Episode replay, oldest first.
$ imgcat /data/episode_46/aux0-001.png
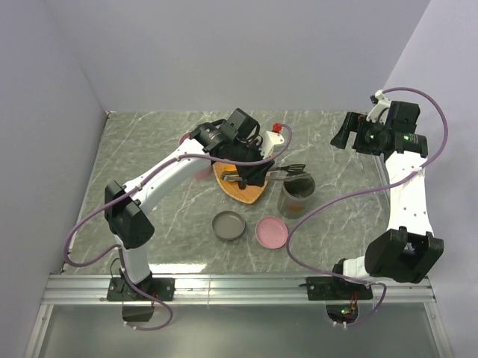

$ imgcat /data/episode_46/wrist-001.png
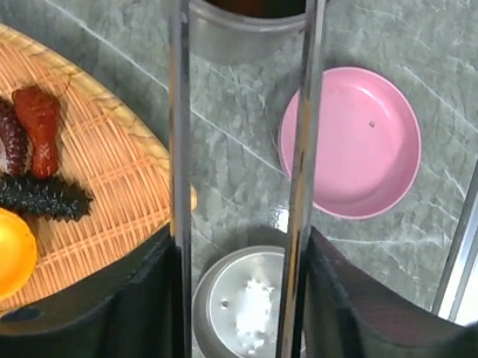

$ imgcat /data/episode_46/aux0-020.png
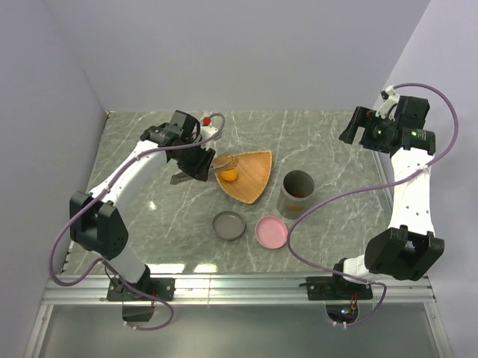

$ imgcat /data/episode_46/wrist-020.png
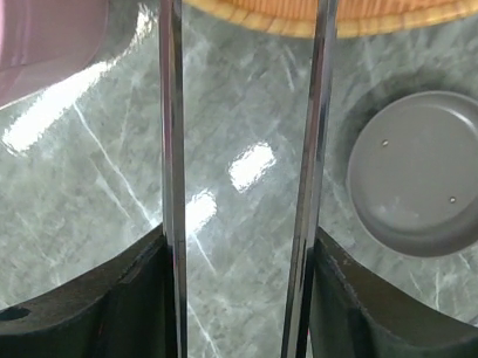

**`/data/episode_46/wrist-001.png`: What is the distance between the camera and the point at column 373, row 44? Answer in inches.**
14.0 inches

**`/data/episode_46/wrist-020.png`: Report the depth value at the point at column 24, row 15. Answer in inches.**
5.7 inches

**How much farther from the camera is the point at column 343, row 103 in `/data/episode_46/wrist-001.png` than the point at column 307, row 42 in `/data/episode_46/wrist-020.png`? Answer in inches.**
2.6 inches

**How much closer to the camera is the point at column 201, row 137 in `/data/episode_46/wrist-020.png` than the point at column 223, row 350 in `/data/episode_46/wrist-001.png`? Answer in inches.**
2.5 inches

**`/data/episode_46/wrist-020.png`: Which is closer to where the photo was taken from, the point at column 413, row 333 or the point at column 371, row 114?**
the point at column 413, row 333

